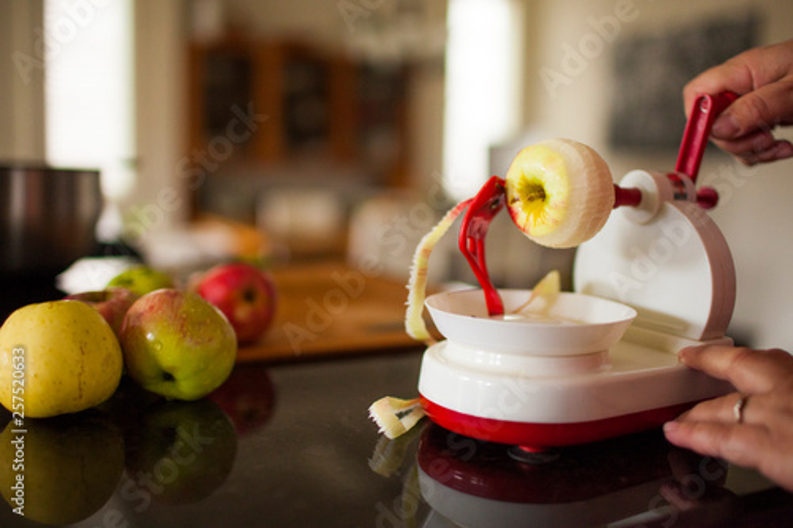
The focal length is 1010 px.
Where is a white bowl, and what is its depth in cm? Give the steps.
Location: (532, 333)
Edge pixels: (433, 319), (627, 327)
Size in pixels = √((627 − 433)² + (327 − 319)²) = 194 px
Physical size ≈ 11.9 cm
Distance = focal length × physical size / size in pixels = 1010 × 11.9 / 194 = 62.0 cm
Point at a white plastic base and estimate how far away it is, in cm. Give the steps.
Location: (562, 390)
Edge pixels: (422, 397), (727, 384)
Size in pixels = √((727 − 422)² + (397 − 384)²) = 305 px
Physical size ≈ 19.0 cm
Distance = focal length × physical size / size in pixels = 1010 × 19.0 / 305 = 62.9 cm
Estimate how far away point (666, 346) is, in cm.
69.2
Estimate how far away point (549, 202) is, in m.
0.63
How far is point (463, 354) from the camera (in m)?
0.65
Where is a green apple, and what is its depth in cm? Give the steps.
Location: (178, 344)
Edge pixels: (127, 314), (229, 373)
Size in pixels = √((229 − 127)² + (373 − 314)²) = 118 px
Physical size ≈ 8.3 cm
Distance = focal length × physical size / size in pixels = 1010 × 8.3 / 118 = 71.0 cm
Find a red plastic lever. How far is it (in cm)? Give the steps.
Location: (478, 237)
Edge pixels: (487, 311), (490, 178)
Size in pixels = √((490 − 487)² + (311 − 178)²) = 133 px
Physical size ≈ 8.7 cm
Distance = focal length × physical size / size in pixels = 1010 × 8.7 / 133 = 66.1 cm
